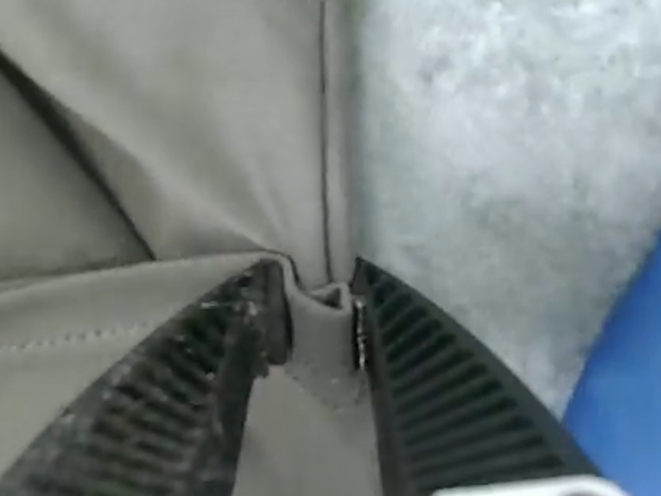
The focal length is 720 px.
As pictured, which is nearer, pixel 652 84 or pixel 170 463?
pixel 170 463

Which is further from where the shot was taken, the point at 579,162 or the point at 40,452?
the point at 579,162

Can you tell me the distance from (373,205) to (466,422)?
0.05 m

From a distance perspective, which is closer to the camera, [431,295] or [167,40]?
[167,40]

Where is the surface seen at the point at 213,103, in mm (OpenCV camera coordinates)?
(-19, -24, 118)

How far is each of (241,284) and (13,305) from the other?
4.4 centimetres

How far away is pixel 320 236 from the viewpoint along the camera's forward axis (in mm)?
126

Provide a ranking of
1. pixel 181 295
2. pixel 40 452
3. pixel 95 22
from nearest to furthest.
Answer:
pixel 40 452
pixel 95 22
pixel 181 295

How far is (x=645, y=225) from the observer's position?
129 mm

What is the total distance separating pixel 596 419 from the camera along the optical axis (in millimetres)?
131

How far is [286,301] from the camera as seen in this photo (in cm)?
12.7

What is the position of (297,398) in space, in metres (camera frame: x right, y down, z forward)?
(-0.006, 0.029, 0.141)

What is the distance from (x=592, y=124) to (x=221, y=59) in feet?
0.20

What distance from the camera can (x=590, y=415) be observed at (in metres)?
0.13

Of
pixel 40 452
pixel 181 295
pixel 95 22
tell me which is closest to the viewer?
pixel 40 452

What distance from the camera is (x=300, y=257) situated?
12.9cm

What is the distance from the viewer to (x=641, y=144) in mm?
121

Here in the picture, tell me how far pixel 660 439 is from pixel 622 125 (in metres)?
0.06

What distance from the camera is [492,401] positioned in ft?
0.32

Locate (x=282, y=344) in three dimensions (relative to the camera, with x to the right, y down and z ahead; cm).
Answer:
(-0.8, 1.7, 12.7)

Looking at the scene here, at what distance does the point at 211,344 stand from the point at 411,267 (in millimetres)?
44

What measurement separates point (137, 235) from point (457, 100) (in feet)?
0.21

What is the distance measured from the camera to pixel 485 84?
11.7cm
